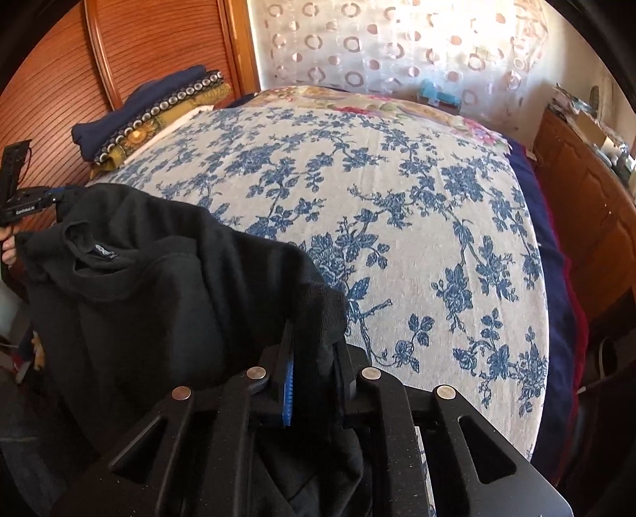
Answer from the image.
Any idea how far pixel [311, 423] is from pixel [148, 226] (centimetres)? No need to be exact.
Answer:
20 centimetres
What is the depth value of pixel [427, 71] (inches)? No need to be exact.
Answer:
48 inches
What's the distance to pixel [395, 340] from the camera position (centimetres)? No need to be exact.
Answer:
13 centimetres
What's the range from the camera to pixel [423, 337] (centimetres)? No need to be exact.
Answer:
12 centimetres
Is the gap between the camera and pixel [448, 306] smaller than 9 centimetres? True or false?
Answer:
false
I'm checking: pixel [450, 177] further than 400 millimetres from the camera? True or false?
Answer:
false
